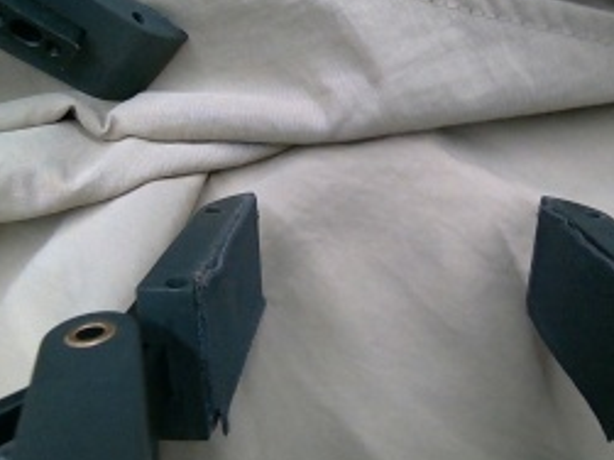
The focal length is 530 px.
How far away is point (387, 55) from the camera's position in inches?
4.93

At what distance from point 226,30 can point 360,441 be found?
9.5 centimetres

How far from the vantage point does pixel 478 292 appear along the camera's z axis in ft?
0.336

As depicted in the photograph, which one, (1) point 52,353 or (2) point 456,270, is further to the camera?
(2) point 456,270

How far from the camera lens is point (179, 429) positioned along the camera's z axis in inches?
2.92

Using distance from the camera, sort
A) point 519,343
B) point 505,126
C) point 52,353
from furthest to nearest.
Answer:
point 505,126
point 519,343
point 52,353

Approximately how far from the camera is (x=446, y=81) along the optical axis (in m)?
0.119

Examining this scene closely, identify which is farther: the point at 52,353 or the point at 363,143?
the point at 363,143

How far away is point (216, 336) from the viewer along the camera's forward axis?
0.074m

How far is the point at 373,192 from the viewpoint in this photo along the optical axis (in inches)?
4.38

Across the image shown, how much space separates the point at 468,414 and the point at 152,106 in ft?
0.313

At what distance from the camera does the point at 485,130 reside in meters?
0.121

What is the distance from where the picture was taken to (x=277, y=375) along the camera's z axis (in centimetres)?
10.5

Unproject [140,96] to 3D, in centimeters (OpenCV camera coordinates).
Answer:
(-3.8, -3.1, 12.6)

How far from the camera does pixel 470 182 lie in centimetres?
10.9

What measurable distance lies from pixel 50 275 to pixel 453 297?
3.09 inches

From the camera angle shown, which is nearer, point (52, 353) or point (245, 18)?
point (52, 353)

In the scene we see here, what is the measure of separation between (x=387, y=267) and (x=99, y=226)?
5.8 cm

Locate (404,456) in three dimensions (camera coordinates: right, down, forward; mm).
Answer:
(21, 47, 110)

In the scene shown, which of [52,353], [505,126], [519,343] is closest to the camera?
[52,353]

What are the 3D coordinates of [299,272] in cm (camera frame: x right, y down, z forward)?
(-0.1, 0.9, 10.9)

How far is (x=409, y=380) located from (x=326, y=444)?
0.022m

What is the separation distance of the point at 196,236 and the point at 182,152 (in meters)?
0.038
